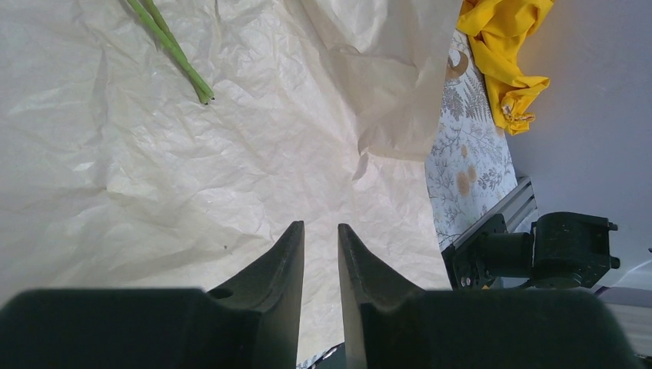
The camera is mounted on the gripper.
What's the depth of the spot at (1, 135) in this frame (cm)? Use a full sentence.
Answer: As far as I can tell, the spot at (1, 135) is 16.1 cm from the camera.
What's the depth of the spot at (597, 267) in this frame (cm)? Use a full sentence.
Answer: As far as I can tell, the spot at (597, 267) is 35.8 cm from the camera.
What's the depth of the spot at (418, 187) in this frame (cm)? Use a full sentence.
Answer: As far as I can tell, the spot at (418, 187) is 35.3 cm from the camera.
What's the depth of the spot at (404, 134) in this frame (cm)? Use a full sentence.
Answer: As far as I can tell, the spot at (404, 134) is 31.4 cm from the camera.
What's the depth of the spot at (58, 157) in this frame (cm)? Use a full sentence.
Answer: As far as I can tell, the spot at (58, 157) is 17.3 cm from the camera.
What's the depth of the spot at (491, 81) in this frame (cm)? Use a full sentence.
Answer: As far as I can tell, the spot at (491, 81) is 59.3 cm from the camera.
